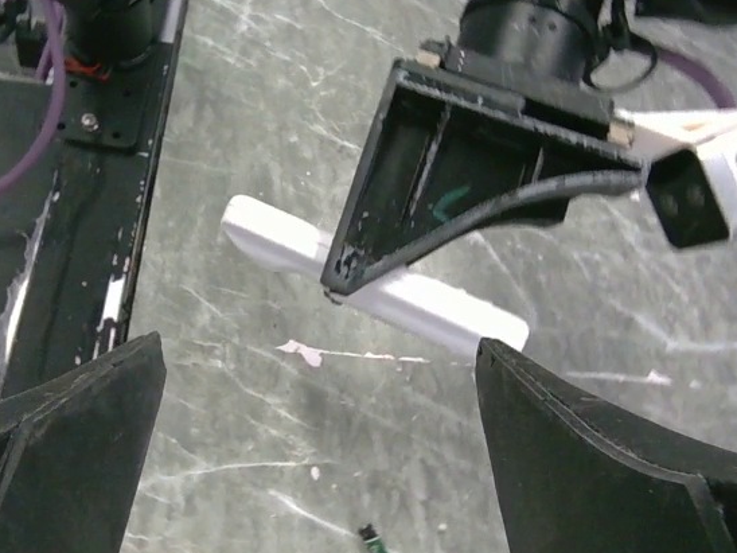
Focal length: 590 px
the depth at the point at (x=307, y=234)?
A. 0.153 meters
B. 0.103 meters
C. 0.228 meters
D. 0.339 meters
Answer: C
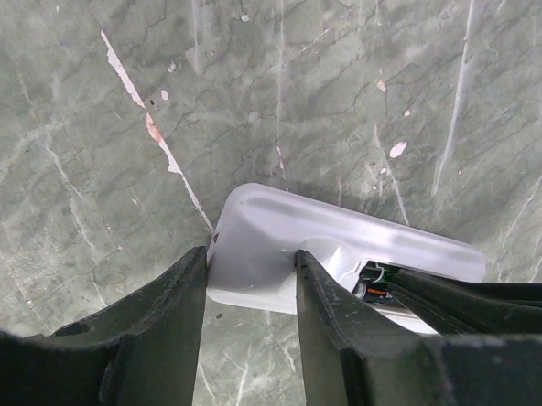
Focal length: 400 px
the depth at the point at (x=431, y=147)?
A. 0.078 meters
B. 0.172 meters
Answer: B
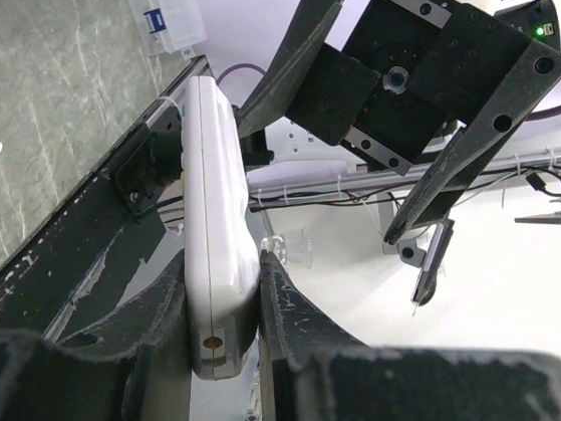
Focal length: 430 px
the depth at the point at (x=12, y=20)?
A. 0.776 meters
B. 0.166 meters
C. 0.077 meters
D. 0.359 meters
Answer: D
